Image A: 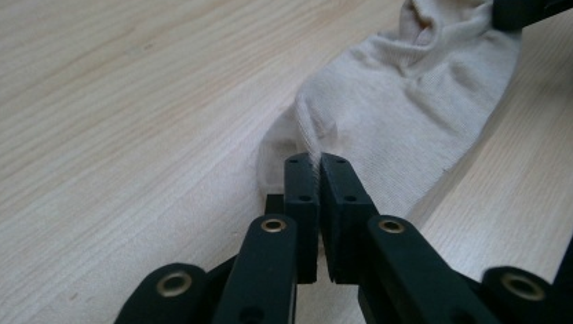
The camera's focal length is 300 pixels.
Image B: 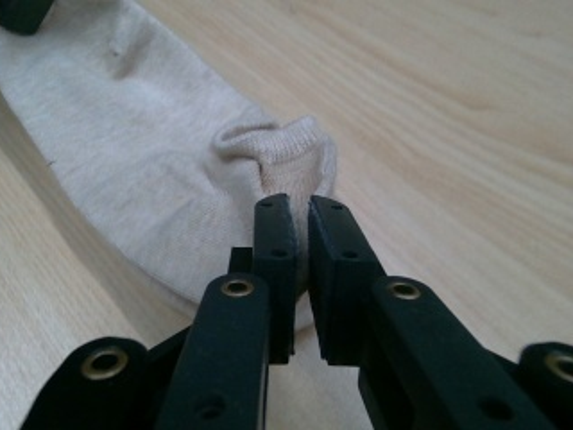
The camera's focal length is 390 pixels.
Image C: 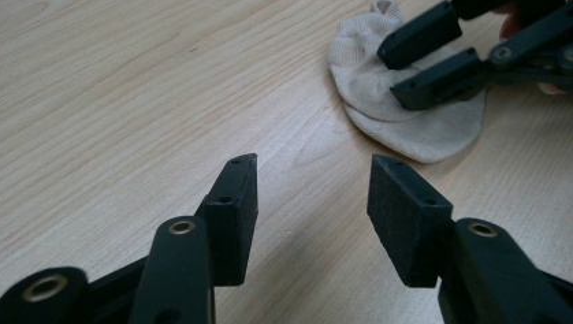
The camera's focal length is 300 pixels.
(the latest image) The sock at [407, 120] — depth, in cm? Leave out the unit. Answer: 16.2
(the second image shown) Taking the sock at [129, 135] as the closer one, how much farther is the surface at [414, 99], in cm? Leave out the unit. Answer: 6.5
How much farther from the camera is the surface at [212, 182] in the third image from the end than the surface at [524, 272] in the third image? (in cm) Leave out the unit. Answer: 9.5
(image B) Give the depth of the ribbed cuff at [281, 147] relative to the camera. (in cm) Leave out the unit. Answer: 13.3
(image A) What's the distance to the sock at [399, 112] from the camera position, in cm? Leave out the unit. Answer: 16.1
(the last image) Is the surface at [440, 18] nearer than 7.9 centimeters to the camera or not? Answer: No
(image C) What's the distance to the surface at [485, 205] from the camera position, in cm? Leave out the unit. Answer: 14.5
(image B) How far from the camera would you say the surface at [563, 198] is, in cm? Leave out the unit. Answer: 18.7
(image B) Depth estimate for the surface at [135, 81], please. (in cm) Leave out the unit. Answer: 16.8
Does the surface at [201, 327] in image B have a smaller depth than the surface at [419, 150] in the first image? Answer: Yes
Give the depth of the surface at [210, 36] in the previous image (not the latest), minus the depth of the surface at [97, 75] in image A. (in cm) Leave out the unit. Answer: 5.1
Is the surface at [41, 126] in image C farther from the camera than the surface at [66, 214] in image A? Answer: Yes
